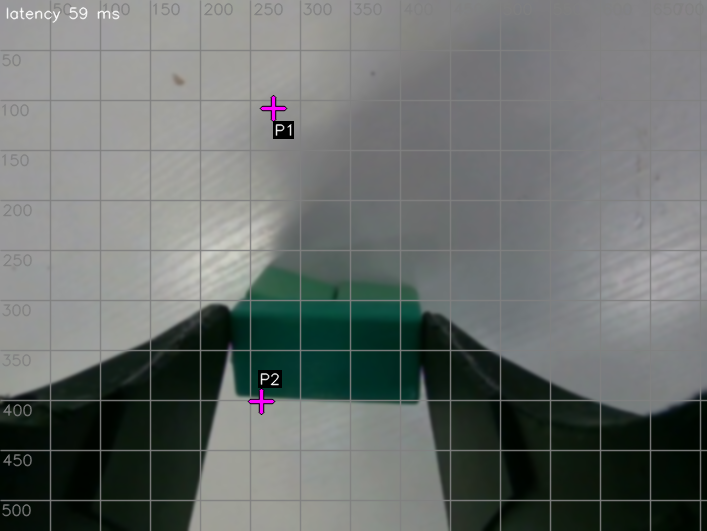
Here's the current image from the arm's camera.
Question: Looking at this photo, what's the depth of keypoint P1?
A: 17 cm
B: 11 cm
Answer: A

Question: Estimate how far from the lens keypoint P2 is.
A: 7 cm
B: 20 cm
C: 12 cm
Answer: B

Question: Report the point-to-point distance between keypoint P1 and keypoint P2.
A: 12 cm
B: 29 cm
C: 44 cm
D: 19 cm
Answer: A

